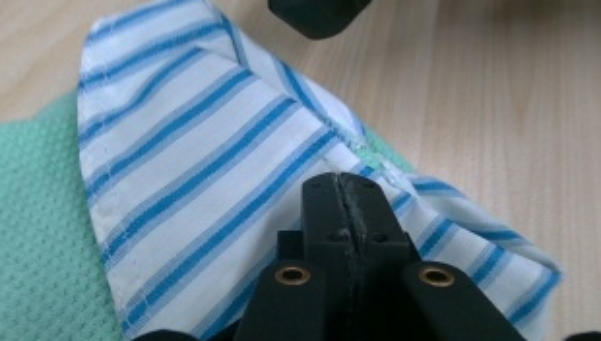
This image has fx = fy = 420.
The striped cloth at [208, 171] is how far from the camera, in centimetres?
around 11.9 cm
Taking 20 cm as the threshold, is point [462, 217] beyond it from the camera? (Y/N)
N
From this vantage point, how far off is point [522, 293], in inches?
around 3.9 in
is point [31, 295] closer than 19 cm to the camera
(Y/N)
Y
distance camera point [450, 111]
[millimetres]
around 167 mm
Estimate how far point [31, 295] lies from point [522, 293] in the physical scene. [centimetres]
around 12.8 cm
